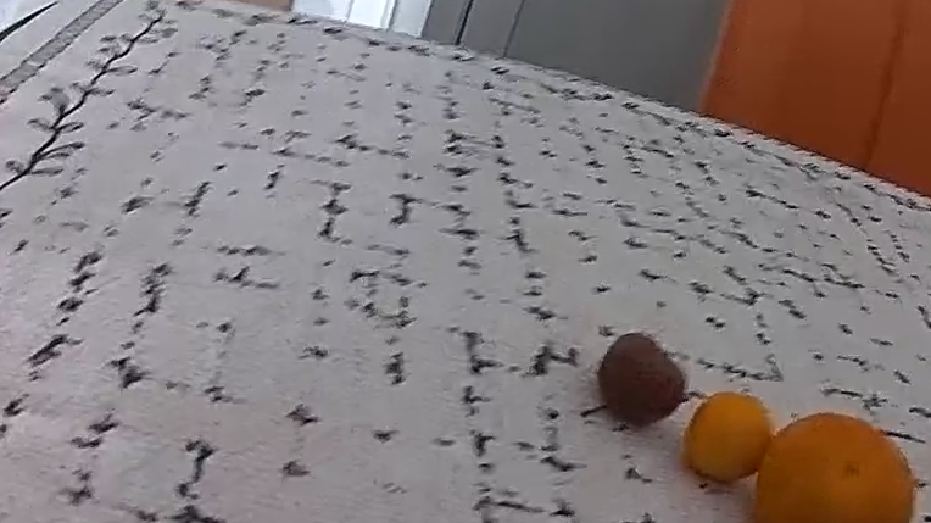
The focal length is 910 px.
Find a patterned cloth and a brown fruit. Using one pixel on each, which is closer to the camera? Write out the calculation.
Patterned cloth: pixel (193, 326), depth: about 22.0 cm
Brown fruit: pixel (640, 380), depth: about 24.7 cm
Depths: 22.0 < 24.7
Closer to the camera: patterned cloth
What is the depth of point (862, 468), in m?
0.215
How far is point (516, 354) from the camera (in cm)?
25.8
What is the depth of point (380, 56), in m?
0.439
